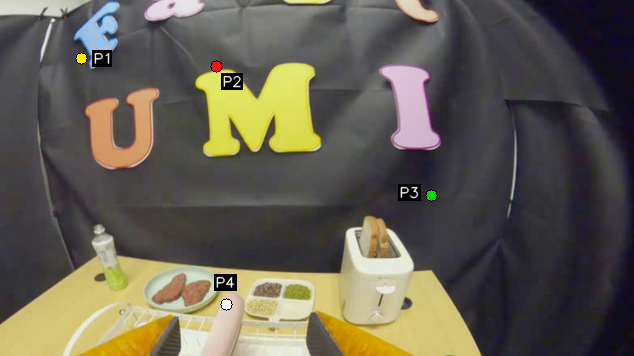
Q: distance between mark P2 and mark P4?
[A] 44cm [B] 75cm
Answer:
B
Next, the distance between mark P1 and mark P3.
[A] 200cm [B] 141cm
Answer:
B
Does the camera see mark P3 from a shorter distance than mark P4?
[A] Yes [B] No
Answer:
B
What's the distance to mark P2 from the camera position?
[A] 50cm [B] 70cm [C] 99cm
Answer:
B
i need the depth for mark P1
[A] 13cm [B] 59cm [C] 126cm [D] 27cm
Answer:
B
